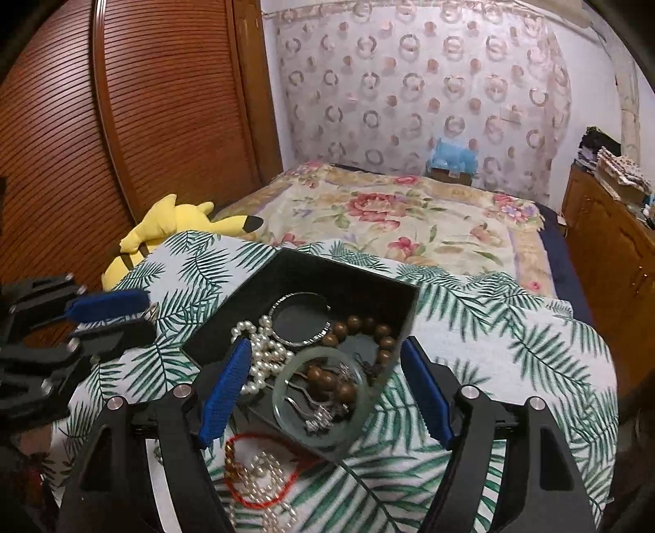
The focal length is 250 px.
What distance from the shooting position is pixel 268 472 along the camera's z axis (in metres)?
0.13

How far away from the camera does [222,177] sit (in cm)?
108.1

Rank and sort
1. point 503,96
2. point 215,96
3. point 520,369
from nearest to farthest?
point 520,369 < point 215,96 < point 503,96

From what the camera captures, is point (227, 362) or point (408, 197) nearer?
point (227, 362)

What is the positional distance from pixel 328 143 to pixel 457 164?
1076 millimetres

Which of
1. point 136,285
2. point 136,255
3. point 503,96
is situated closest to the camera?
point 136,285

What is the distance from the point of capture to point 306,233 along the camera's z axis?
889 millimetres

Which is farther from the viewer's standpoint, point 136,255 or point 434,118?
point 434,118

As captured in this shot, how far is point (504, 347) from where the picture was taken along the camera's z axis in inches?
7.07

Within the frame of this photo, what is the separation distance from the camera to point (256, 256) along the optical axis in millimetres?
322

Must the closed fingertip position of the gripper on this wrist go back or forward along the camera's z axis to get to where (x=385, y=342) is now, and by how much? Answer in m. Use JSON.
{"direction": "forward", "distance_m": 0.062}

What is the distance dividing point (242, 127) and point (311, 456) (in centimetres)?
136.4

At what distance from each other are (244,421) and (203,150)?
1.13 m

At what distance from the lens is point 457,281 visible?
0.60m

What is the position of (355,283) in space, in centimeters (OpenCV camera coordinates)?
(2.3, 0.5, 20.1)

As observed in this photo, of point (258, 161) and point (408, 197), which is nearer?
point (408, 197)

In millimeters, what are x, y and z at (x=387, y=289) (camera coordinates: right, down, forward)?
(46, 10, 186)

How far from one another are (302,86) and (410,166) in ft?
3.72

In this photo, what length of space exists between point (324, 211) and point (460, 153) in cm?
126.6

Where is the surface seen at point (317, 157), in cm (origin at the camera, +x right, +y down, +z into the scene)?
(-8.3, -107.5, 209.6)

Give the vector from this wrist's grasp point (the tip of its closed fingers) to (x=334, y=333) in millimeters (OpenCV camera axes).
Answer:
(6, 10, 78)

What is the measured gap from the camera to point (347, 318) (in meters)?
0.22

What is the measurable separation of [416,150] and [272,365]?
77.44 inches

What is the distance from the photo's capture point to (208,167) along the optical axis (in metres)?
0.99

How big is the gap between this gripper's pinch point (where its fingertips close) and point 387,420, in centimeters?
8.4

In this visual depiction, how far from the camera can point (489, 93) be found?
111.9cm

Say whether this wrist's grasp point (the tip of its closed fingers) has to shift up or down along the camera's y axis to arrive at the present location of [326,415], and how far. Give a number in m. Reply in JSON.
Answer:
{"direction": "down", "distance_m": 0.058}
